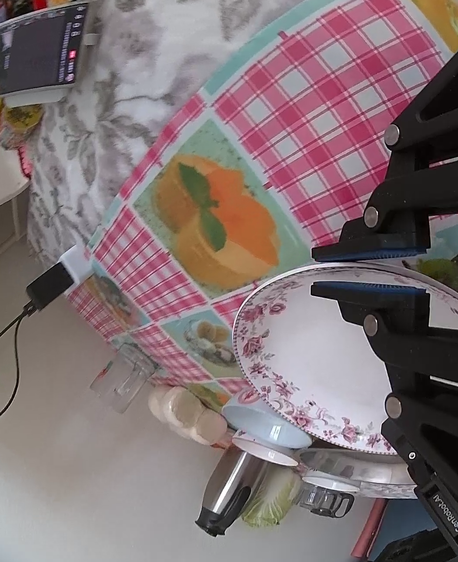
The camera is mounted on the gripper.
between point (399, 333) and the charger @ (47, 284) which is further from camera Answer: The charger @ (47, 284)
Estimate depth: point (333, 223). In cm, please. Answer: 14.7 cm
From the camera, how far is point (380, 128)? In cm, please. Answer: 9.8 cm
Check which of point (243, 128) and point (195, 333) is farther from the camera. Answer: Point (195, 333)
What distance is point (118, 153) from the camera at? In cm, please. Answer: 19.0 cm
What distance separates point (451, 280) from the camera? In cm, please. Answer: 12.3 cm
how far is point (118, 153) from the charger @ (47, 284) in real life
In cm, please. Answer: 21.9 cm
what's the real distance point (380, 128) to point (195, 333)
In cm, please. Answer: 27.8 cm
